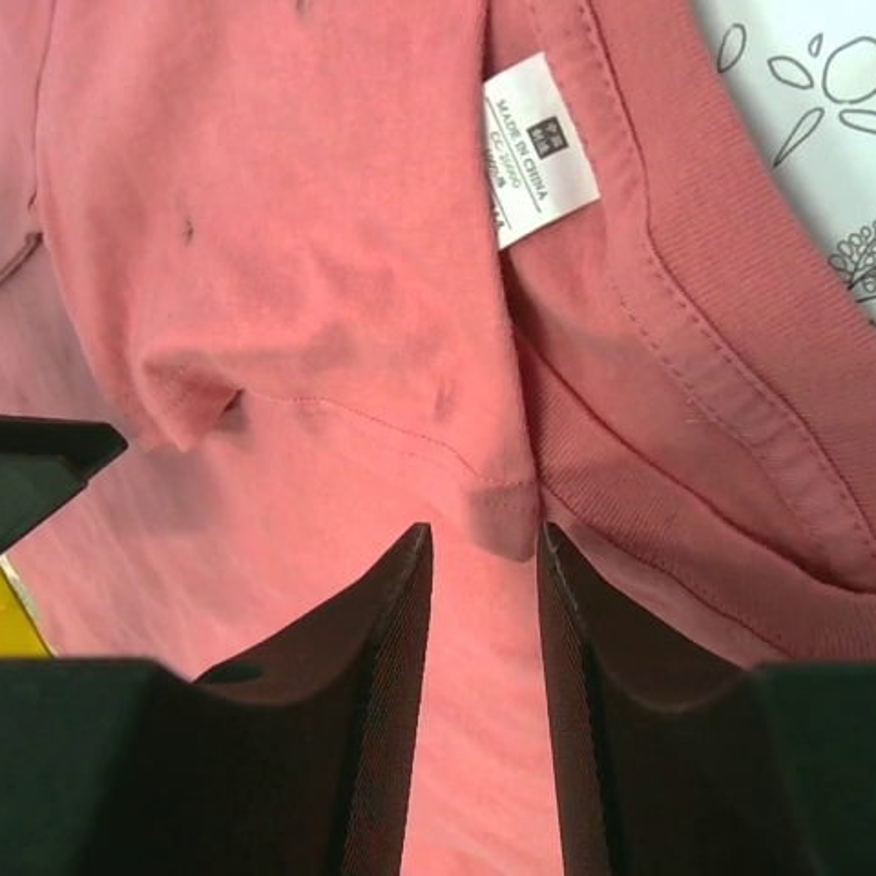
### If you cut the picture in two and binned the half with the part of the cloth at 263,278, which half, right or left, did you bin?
left

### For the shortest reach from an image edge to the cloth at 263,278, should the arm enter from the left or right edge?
left

